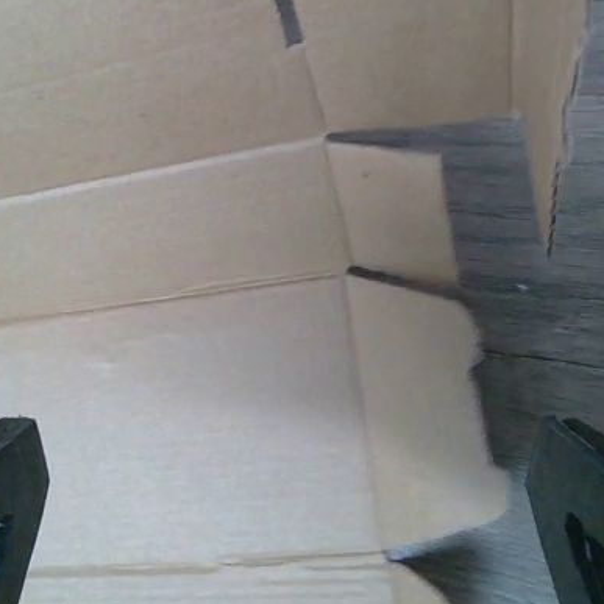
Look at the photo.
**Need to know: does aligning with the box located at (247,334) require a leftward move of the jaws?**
Yes.

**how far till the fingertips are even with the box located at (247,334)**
Around 11.7 cm forward.

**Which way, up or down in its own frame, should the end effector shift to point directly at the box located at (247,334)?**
It's down in the gripper's frame.

